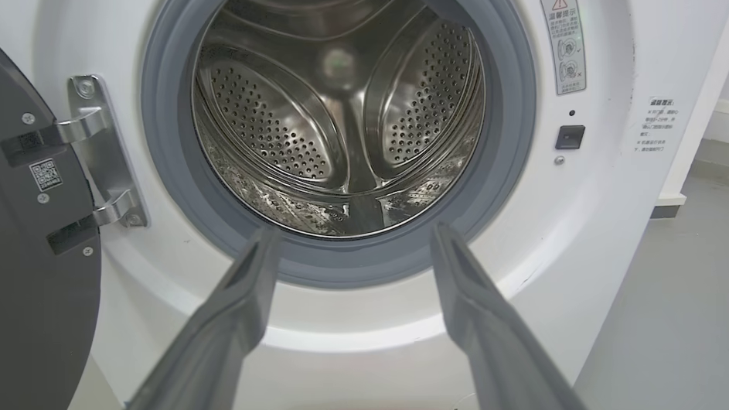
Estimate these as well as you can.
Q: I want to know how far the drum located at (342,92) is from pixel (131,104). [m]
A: 0.493 m
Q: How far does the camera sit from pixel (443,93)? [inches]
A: 30.1 in
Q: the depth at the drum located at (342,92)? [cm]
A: 76.4 cm
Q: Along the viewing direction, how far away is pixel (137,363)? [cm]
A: 44.2 cm
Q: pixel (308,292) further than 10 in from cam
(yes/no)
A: yes
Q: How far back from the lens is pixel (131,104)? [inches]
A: 12.4 in
